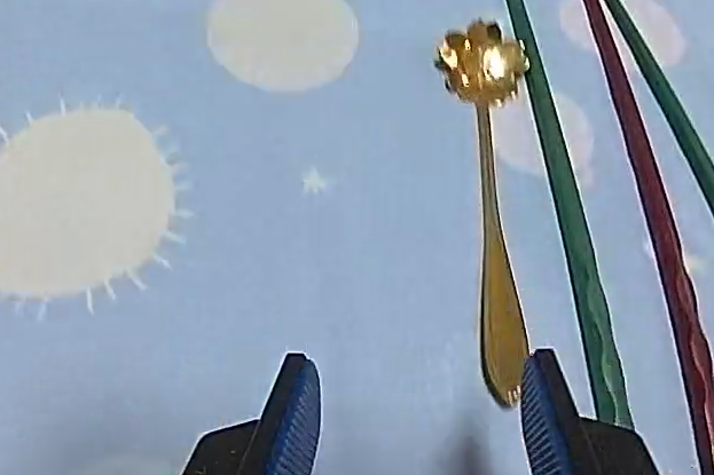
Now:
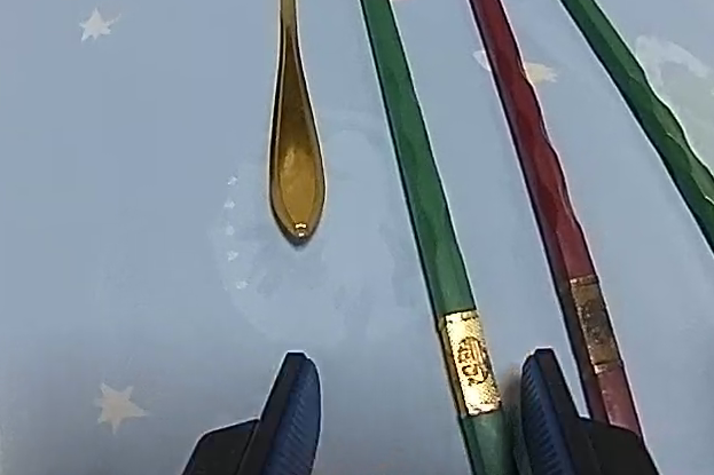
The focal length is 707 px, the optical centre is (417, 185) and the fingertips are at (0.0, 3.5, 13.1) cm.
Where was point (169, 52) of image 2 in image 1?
[385, 218]
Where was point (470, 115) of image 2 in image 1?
[641, 305]
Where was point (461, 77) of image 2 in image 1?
[634, 268]
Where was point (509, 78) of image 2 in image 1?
[672, 270]
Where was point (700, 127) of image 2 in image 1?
out of view
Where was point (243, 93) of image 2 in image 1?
[455, 267]
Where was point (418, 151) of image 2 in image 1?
[603, 335]
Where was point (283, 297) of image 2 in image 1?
[492, 450]
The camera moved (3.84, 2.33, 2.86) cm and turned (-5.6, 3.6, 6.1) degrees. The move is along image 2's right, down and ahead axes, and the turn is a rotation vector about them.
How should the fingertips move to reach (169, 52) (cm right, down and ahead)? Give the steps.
In image 1: (385, 218)
Lens distortion: too large to triangulate
Estimated depth: about 15.8 cm
Right of the camera: about -5.9 cm
Down from the camera: about -3.2 cm
Offset = (right, down, depth) - fingertips = (-5.9, -3.2, 15.8) - (0.0, 3.5, 13.1) = (-5.9, -6.7, 2.7) cm
Between the fingers? no
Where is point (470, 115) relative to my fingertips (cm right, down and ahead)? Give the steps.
In image 1: (641, 305)
Lens distortion: too large to triangulate
Estimated depth: about 15.9 cm
Right of the camera = (x - centre x) * depth / focal length = (470 - 417) * 15.9 / 707 = 1.2 cm
Down from the camera = (y - centre y) * depth / focal length = (115 - 185) * 15.9 / 707 = -1.6 cm
Offset = (right, down, depth) - fingertips = (1.2, -1.6, 15.9) - (0.0, 3.5, 13.1) = (1.2, -5.1, 2.8) cm
Between the fingers? no
